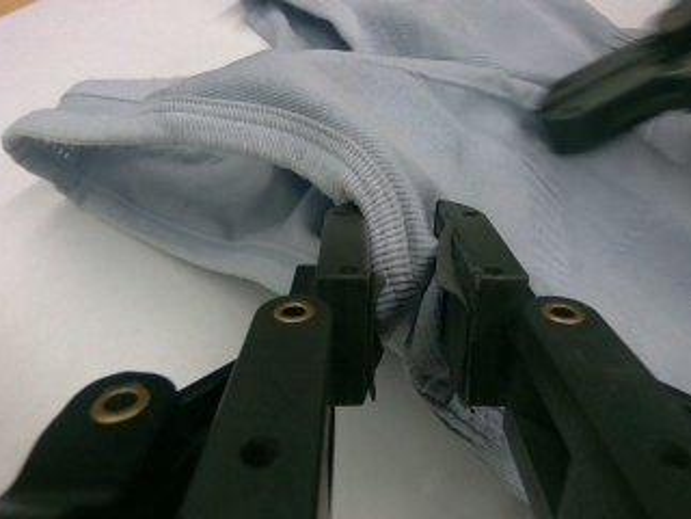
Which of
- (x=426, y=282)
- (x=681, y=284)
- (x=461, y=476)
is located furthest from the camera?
(x=681, y=284)

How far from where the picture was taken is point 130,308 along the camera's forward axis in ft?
0.622

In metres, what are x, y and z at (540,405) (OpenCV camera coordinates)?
(0.030, 0.022, 0.070)

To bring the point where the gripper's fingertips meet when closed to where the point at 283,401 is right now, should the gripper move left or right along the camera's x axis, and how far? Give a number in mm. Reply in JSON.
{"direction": "left", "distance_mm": 23}

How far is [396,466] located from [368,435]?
13mm

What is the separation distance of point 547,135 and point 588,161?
0.136ft

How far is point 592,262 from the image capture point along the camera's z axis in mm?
177

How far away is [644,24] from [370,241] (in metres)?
0.307

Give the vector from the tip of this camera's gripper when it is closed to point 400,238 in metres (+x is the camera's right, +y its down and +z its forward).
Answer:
(-0.003, -0.007, -0.007)

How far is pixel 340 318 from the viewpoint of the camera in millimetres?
83

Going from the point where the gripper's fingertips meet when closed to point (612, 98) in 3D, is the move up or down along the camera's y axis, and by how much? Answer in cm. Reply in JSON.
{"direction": "up", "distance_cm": 5.5}

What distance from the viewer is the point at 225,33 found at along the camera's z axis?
11.73 inches

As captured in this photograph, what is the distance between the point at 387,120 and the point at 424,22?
0.105 m

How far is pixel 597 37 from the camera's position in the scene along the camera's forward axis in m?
0.255

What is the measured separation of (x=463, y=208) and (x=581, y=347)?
52 mm

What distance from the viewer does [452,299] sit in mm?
93

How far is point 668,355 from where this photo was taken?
0.541 feet

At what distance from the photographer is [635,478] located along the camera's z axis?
4.6 cm

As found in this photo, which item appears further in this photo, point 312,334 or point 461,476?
point 461,476

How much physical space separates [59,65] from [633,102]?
301 millimetres

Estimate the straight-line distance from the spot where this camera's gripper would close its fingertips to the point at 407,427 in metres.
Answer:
0.075

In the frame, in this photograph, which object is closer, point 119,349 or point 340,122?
point 340,122

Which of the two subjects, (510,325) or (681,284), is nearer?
(510,325)

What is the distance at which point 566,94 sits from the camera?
6.47 inches

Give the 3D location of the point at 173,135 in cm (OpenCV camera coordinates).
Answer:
(-4.2, -3.1, 11.8)

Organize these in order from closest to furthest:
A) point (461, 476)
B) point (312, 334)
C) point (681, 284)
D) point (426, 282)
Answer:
1. point (312, 334)
2. point (426, 282)
3. point (461, 476)
4. point (681, 284)

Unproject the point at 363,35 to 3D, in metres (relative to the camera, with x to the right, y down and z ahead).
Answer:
(0.009, -0.109, 0.227)
